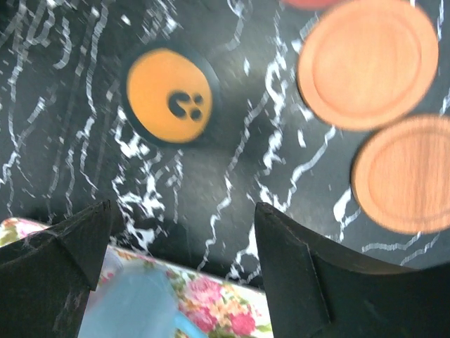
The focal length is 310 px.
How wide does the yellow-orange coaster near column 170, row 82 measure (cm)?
8.1 cm
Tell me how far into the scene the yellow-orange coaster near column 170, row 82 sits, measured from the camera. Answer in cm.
24.5 cm
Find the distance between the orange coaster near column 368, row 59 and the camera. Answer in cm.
20.9 cm
